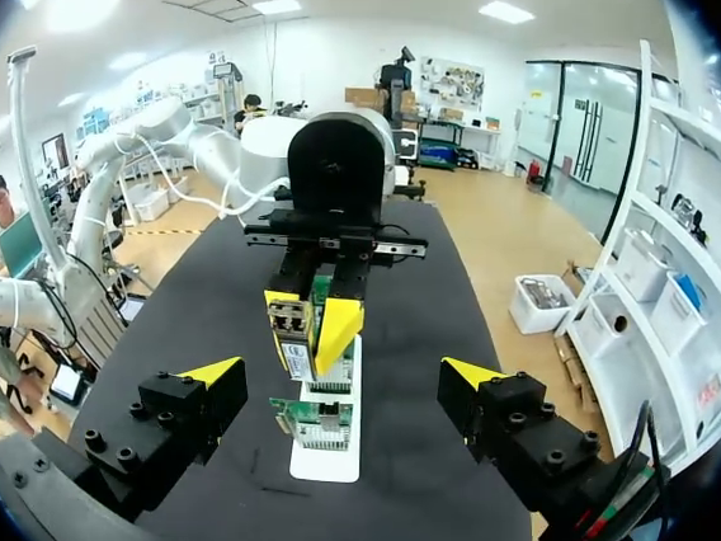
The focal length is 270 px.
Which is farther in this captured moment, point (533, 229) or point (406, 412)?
point (533, 229)

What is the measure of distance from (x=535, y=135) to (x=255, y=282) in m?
4.833

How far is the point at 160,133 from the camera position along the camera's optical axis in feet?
1.301

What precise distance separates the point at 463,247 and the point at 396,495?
2.044 m

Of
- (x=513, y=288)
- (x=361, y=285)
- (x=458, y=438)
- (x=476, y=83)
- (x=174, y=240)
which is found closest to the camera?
(x=361, y=285)

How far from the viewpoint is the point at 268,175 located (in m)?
0.313

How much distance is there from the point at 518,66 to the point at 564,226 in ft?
9.497

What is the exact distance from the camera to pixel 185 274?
52.3 centimetres

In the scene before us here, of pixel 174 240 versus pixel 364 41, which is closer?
pixel 174 240

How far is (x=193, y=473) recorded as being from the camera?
0.698 ft

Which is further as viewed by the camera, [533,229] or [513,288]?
[533,229]

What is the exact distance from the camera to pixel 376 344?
403 mm

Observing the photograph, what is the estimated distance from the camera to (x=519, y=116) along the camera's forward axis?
3431mm

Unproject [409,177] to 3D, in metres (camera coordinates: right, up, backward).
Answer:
(0.524, 0.996, -2.722)

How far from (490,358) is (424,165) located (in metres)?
3.918

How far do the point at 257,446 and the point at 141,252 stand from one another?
258.4 cm

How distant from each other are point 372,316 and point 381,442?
21.6 centimetres

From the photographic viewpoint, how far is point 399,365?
373 millimetres

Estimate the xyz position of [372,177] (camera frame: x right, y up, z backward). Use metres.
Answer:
(0.008, 0.063, -0.174)

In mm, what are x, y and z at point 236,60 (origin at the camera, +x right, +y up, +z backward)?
(-1909, 3290, -2894)

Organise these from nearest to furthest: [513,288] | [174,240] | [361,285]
[361,285]
[513,288]
[174,240]

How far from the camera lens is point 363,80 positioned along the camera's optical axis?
128.11 inches

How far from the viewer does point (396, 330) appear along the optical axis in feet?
1.395
